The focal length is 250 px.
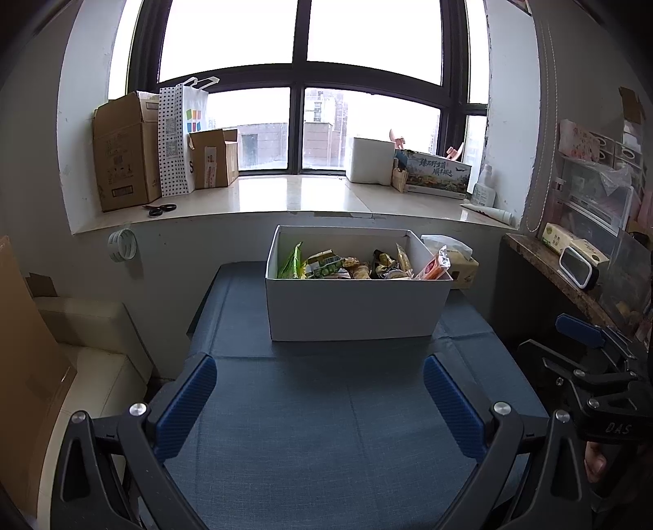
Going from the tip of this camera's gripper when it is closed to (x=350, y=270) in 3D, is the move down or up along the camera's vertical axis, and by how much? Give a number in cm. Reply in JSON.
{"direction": "up", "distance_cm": 5.9}

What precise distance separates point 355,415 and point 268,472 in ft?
0.44

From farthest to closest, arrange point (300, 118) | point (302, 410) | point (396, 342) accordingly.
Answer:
point (300, 118)
point (396, 342)
point (302, 410)

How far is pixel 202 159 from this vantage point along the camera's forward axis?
723mm

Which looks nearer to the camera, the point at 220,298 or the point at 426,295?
the point at 426,295

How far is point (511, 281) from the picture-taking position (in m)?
0.76

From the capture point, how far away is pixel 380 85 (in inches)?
31.95

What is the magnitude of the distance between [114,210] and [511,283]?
1.49 metres

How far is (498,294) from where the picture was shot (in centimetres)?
78.5

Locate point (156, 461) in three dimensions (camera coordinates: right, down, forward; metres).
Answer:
(-0.045, 0.048, 0.043)

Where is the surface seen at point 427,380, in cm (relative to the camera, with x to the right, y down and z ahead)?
(4.9, 4.6, 10.4)

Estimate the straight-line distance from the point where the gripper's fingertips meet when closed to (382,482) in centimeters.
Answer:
22.0

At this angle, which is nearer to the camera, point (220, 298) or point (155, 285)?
point (220, 298)

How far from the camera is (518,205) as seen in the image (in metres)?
0.63

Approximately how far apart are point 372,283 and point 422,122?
3.494 feet

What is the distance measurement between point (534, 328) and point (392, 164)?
1.13 meters

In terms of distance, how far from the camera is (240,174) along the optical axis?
98.5 centimetres

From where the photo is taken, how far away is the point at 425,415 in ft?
0.94

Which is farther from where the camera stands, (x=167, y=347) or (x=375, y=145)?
(x=375, y=145)

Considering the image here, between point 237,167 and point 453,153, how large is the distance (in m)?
0.90

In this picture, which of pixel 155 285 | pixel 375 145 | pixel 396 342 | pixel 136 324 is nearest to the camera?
pixel 396 342

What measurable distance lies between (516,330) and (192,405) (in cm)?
134.3

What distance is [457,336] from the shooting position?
1.367ft

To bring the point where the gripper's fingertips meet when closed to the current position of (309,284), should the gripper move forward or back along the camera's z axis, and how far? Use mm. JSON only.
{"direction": "forward", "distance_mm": 208}

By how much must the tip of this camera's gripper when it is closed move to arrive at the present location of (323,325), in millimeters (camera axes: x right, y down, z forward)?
(3, 32, 253)

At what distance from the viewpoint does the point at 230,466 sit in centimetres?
21.8

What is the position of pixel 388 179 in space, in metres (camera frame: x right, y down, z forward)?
(0.260, -0.400, 0.892)
